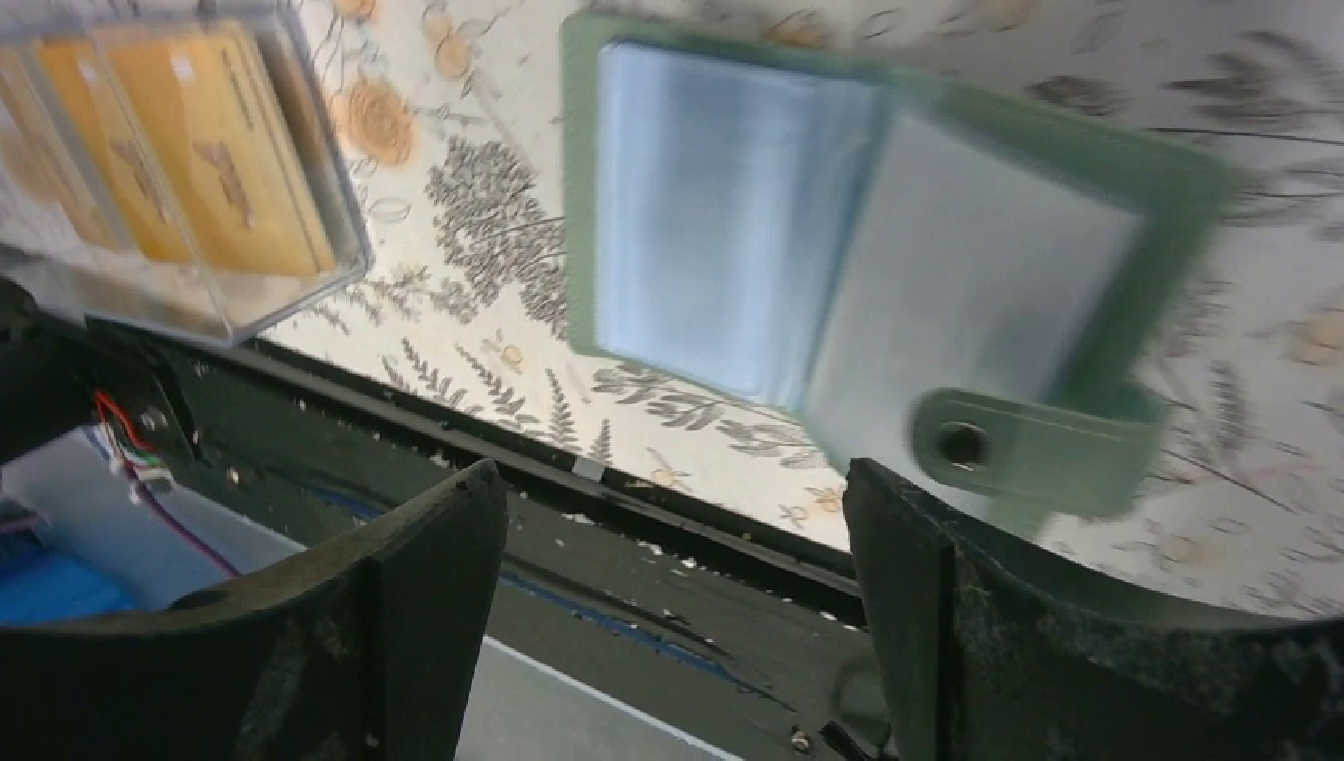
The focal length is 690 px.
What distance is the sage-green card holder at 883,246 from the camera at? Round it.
16 cm
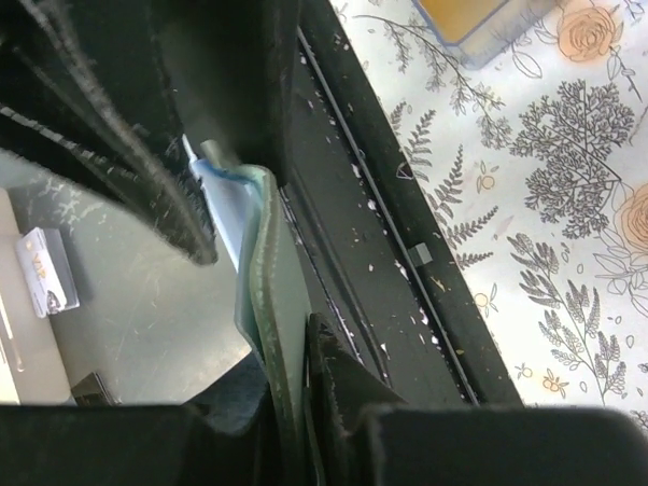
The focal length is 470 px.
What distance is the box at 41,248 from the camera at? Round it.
48 cm
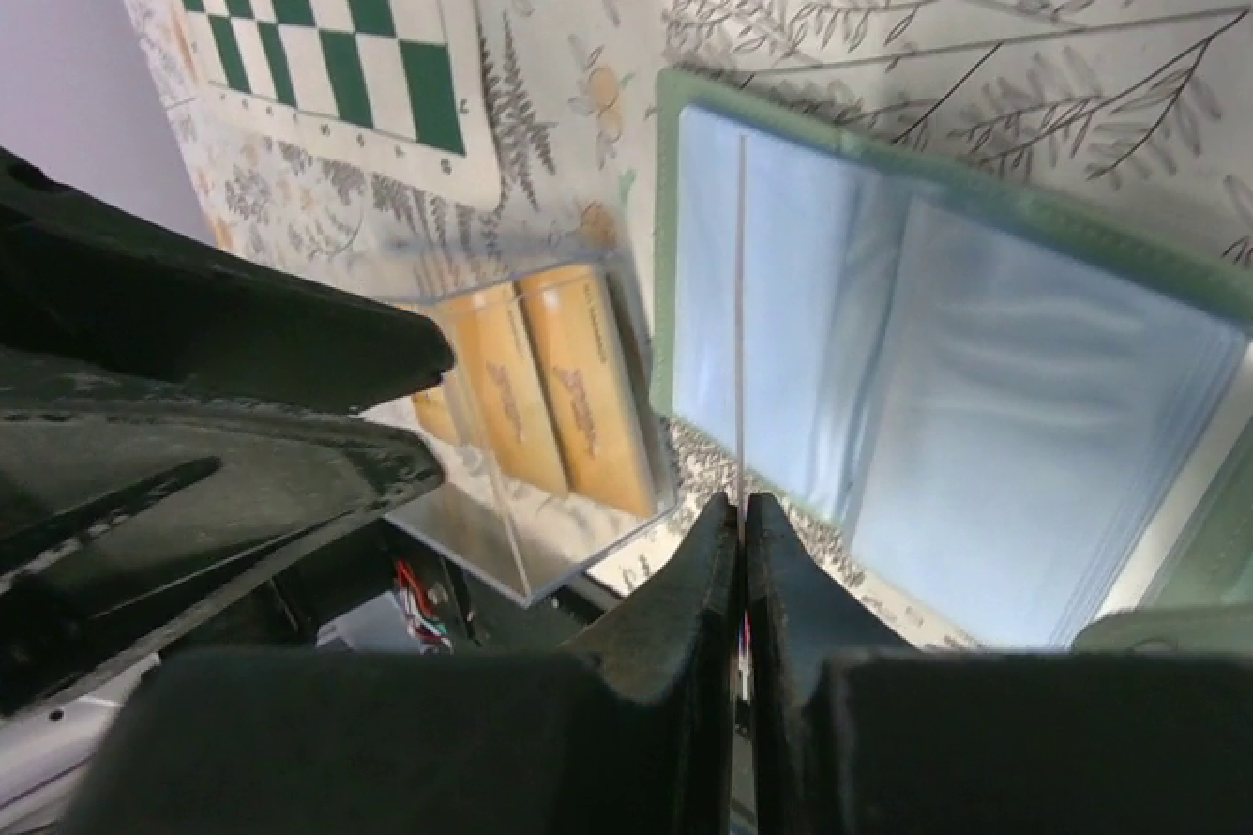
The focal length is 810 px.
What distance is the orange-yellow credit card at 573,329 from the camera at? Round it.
26 cm
